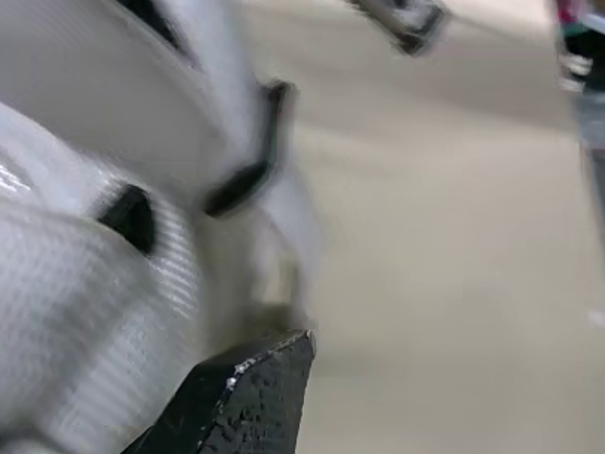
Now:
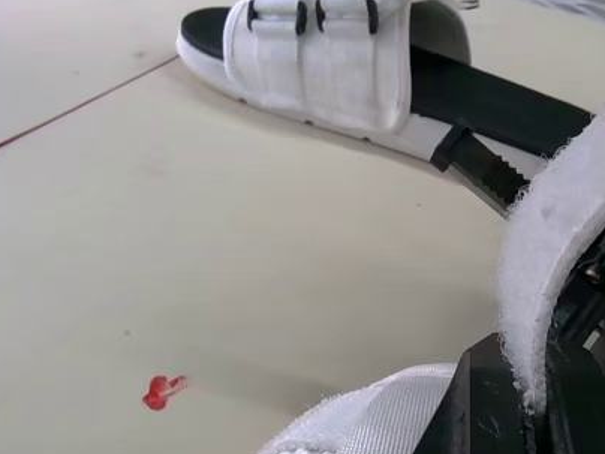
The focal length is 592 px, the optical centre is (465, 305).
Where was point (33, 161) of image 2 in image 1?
out of view
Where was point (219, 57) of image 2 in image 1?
out of view
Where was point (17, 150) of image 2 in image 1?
out of view
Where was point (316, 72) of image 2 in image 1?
out of view
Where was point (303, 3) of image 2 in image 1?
out of view
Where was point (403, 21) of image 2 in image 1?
out of view
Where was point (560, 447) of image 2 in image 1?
on the gripper
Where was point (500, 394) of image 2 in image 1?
on the gripper
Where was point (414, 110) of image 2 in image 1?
out of view
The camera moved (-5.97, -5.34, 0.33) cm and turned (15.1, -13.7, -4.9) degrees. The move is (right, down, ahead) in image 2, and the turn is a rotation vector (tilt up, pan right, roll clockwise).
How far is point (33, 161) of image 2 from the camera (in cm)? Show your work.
In image 1: out of view, so can't triangulate
Depth by eye ≈ 25.1 cm
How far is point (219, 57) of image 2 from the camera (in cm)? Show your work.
In image 1: out of view, so can't triangulate
Depth by eye ≈ 31.5 cm
